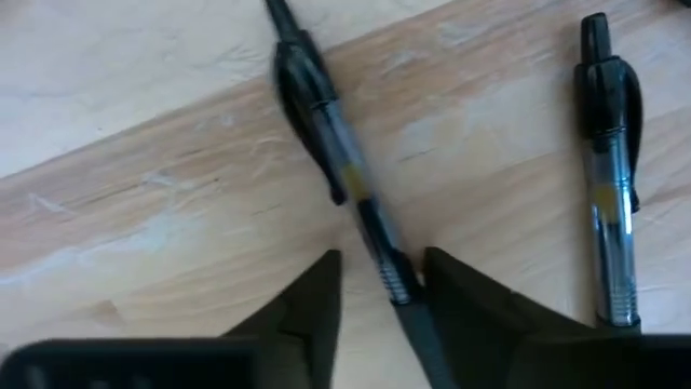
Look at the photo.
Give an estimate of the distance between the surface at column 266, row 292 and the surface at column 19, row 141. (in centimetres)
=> Just about 7 cm.
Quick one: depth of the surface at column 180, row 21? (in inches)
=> About 3 in from the camera.
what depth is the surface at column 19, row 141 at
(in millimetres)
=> Its depth is about 89 mm.
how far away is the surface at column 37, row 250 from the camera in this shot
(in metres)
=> 0.10 m from the camera.
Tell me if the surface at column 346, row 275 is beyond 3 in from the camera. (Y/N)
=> Y.
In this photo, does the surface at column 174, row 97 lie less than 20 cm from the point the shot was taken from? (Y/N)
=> Y.
